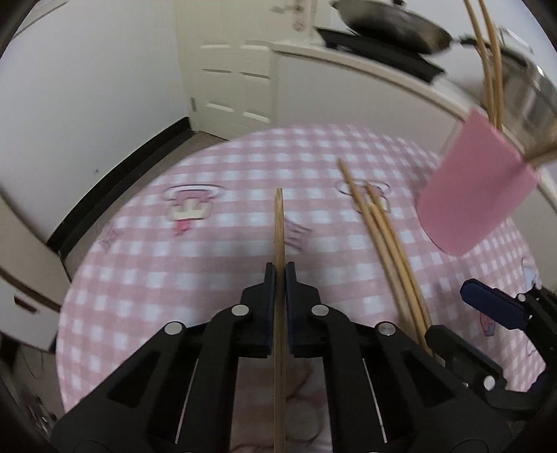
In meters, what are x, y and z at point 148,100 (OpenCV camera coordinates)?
(-0.844, -0.738, 1.053)

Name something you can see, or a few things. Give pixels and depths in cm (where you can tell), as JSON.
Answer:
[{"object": "white door", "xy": [237, 77], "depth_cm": 98.7}, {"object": "single wooden chopstick", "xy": [279, 223], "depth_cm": 14.8}, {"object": "metal pot", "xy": [533, 94]}, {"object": "cardboard box", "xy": [21, 286]}, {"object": "pink checked tablecloth", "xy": [157, 279], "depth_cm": 12.5}]

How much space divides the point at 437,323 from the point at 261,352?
5.21 inches

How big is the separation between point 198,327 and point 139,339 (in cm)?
7.1

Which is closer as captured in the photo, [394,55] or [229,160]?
[229,160]

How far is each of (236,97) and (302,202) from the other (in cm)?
117.0

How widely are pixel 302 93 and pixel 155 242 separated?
1.327 feet

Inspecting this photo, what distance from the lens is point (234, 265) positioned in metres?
0.137

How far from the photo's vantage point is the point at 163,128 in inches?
50.60

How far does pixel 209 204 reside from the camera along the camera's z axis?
166 millimetres

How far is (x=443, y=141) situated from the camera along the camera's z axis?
11.94 inches

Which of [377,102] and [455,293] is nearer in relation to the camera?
[455,293]

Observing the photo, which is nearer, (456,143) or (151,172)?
(456,143)

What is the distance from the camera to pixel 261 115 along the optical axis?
1.113m

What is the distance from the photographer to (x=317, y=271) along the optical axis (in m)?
0.137

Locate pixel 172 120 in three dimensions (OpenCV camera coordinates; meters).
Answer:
(-0.778, -0.689, 1.313)

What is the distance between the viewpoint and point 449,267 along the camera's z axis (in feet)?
0.452

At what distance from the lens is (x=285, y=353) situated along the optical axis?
0.336 ft
